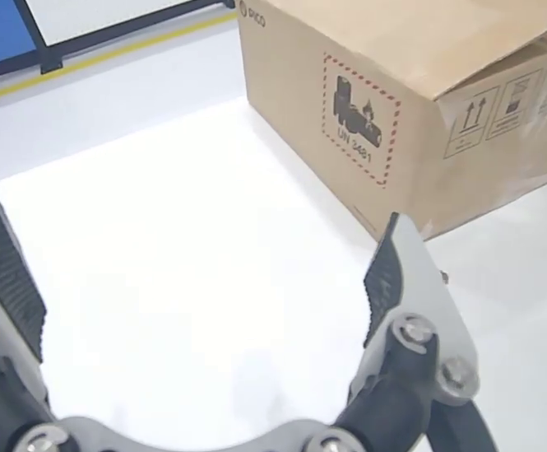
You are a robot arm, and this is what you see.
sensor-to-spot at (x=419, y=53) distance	268 mm
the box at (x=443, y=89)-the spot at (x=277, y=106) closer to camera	the box at (x=443, y=89)
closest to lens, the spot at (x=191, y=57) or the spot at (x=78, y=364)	the spot at (x=78, y=364)
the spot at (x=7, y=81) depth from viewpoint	2036 mm
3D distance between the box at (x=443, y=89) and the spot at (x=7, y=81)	2579 mm
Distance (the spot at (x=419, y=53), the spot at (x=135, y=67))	2031 mm
